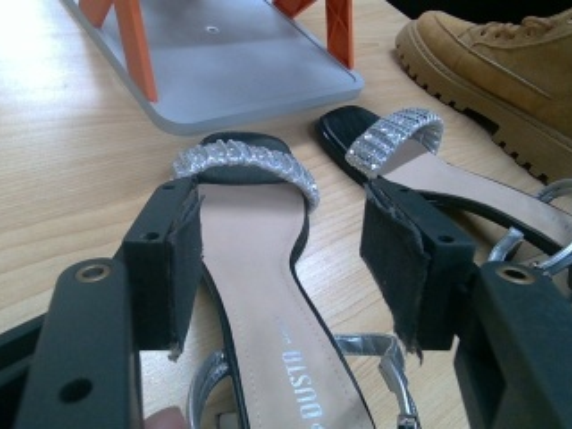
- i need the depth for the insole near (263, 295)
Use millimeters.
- roughly 187 mm
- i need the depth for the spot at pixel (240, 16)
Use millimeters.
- roughly 431 mm
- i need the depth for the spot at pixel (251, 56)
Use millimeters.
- roughly 383 mm
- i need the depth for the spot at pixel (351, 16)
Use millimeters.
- roughly 410 mm
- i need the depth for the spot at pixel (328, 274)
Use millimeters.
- roughly 255 mm
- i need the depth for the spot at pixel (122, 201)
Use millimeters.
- roughly 235 mm
